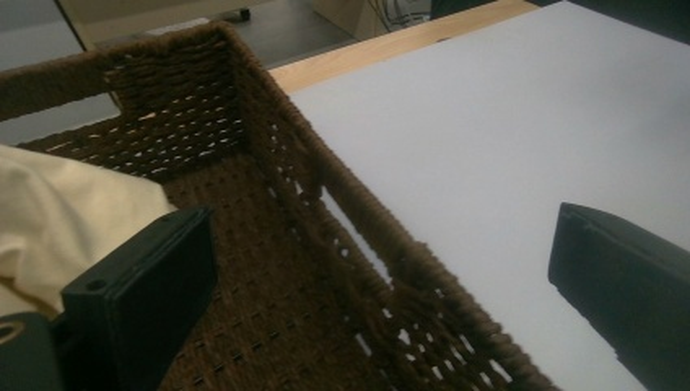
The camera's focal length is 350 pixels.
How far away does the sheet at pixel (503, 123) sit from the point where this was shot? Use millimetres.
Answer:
About 380 mm
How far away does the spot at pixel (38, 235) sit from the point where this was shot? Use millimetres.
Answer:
About 167 mm
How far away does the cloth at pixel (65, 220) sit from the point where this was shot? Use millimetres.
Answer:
About 170 mm
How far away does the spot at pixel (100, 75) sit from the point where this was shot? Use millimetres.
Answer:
About 236 mm
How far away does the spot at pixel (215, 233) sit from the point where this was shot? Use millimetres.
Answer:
About 272 mm
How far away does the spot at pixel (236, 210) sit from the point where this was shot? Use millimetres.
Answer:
About 286 mm
